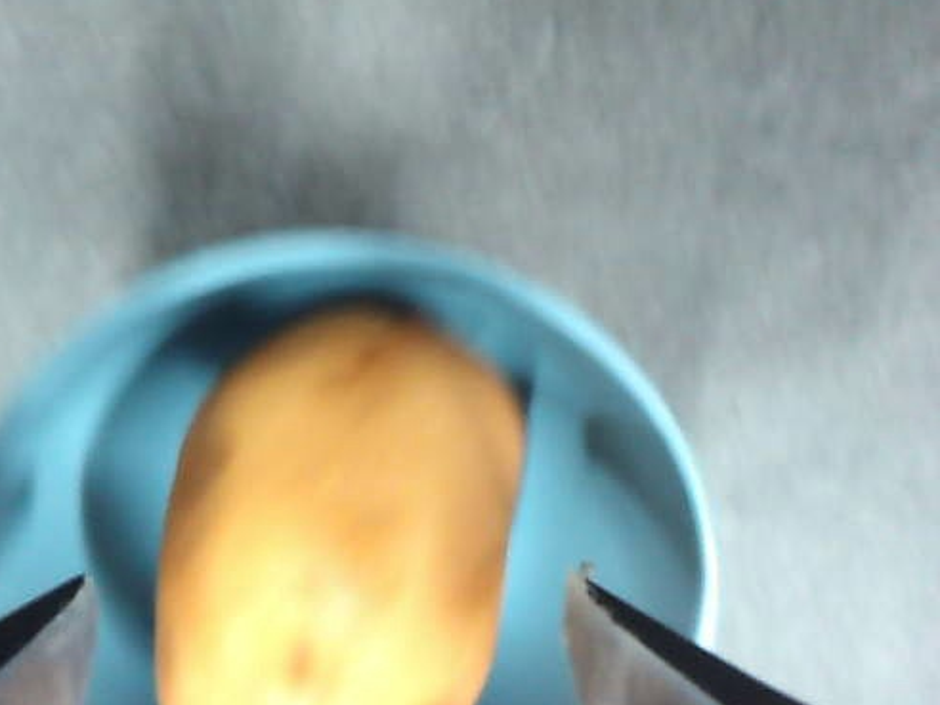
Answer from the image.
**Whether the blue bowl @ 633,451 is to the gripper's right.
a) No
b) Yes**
b

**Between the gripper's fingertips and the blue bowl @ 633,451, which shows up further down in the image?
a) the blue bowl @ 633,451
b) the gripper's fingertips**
b

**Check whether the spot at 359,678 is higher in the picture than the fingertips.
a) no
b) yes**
a

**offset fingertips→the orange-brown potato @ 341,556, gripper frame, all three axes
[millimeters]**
0 mm left, 6 mm up, 2 mm forward

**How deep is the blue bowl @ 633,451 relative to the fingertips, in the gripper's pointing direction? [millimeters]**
17 mm

